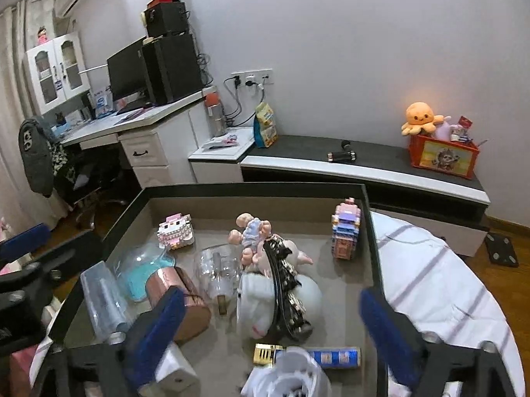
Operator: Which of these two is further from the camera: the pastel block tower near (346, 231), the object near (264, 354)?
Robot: the pastel block tower
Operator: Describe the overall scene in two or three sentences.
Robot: A dark-rimmed tray holding small toys, clear containers and other items sits in front of the gripper in a room. Behind it are a white desk with a monitor and black speakers, and a long low cabinet. An orange octopus toy sits on a red box on the cabinet, against a pale wall.
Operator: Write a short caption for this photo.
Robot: Gripper over a tray of assorted small items
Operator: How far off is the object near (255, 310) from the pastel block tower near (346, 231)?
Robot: roughly 0.106 m
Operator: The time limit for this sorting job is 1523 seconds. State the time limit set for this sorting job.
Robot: 1523 seconds
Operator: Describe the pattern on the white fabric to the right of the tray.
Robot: Greyish stripes
